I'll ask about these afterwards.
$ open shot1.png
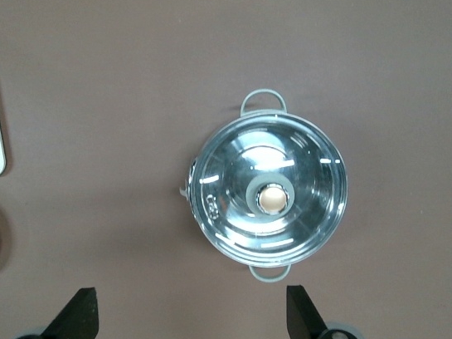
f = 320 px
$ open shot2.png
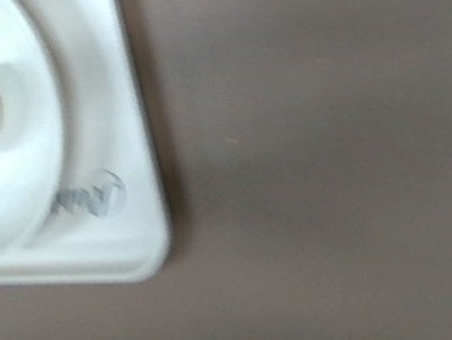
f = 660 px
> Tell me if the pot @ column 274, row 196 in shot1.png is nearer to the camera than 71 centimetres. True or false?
true
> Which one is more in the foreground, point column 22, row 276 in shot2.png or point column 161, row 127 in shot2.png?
point column 161, row 127 in shot2.png
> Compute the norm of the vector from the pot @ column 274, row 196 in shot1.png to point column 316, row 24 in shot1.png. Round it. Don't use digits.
thirty-five centimetres
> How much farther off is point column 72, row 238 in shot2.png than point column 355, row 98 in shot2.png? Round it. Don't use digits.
nine centimetres
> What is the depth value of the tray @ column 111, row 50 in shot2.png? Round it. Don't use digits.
thirty-five centimetres
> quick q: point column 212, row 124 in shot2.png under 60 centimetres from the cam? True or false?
true
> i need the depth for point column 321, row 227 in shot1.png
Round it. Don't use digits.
fifty-two centimetres
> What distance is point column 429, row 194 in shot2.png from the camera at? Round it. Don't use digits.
thirty-one centimetres
